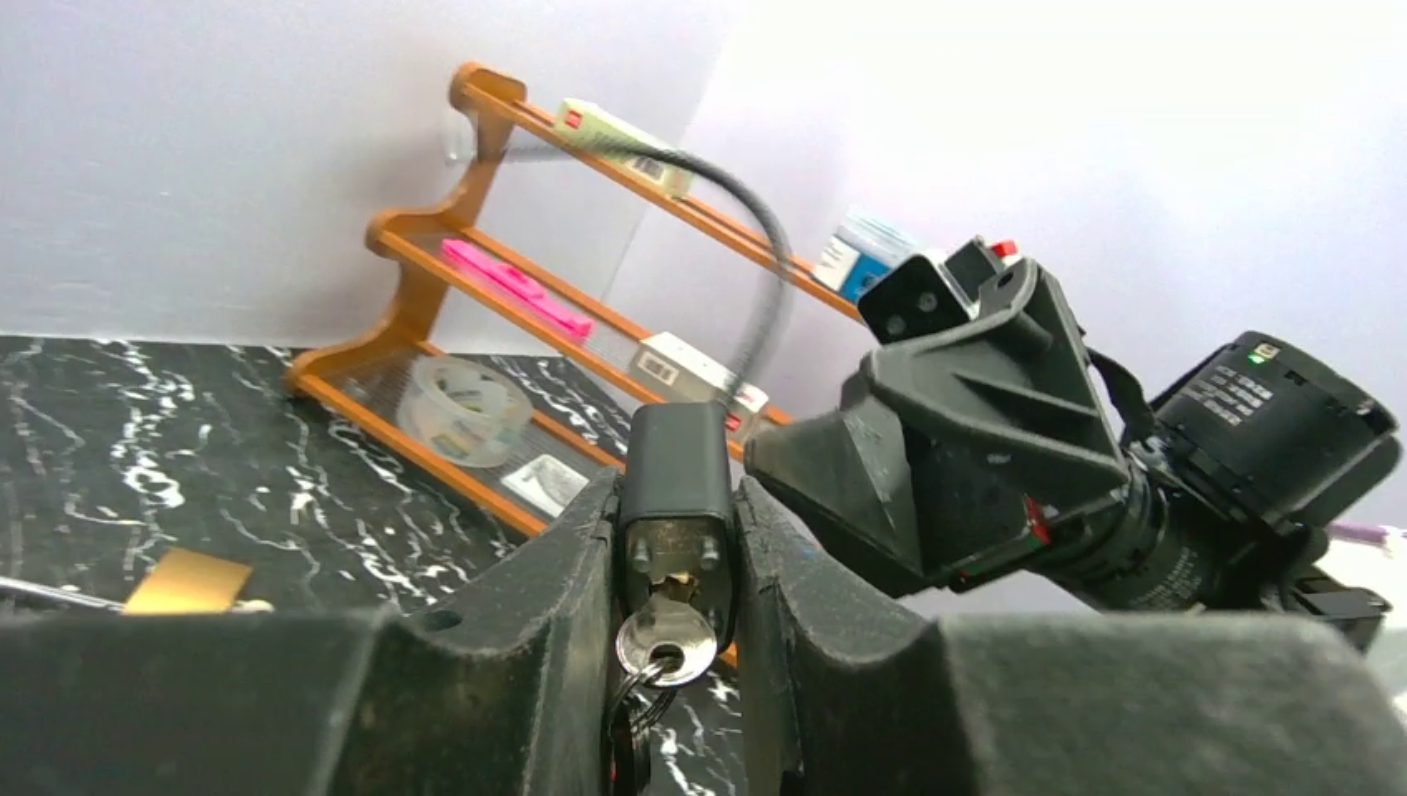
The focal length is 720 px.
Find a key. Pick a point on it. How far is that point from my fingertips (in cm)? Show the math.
Where the fingertips would meet: at (679, 490), depth: about 14.9 cm
Key: at (666, 630), depth: about 11.1 cm
Forward = object depth - fingertip depth = 11.1 - 14.9 = -3.8 cm
Right of the fingertips: about -0.1 cm
Down from the fingertips: about 1.7 cm
Total distance = sqrt(forward^2 + right^2 + down^2) = sqrt((-3.8)^2 + (-0.1)^2 + 1.7^2) = 4.2 cm
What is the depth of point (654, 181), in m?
0.584
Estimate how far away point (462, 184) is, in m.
0.676
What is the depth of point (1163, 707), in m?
0.031
